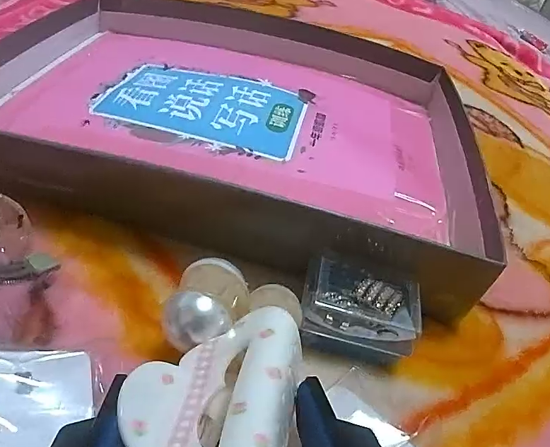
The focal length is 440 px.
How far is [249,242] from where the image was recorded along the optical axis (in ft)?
0.568

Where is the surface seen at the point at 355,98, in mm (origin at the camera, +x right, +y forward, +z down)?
(62, 317, -95)

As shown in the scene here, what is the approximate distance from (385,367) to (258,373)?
69 mm

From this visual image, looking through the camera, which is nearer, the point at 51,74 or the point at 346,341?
the point at 346,341

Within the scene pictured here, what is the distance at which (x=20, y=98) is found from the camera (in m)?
0.247

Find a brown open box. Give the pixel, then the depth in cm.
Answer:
[220, 211], 16.4 cm

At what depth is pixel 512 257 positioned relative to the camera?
0.753 feet

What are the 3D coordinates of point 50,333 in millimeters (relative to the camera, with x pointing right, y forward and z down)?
(-79, 135, 38)

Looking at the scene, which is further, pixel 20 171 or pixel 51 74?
pixel 51 74

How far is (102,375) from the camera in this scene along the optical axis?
0.422ft

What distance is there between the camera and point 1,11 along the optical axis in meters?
0.384

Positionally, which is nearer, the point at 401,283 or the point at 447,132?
the point at 401,283

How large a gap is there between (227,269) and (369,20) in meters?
0.472

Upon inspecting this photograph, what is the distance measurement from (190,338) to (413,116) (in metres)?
0.261

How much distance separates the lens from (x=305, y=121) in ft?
0.877

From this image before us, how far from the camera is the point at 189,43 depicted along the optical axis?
0.343m

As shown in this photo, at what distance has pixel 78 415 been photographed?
109 millimetres
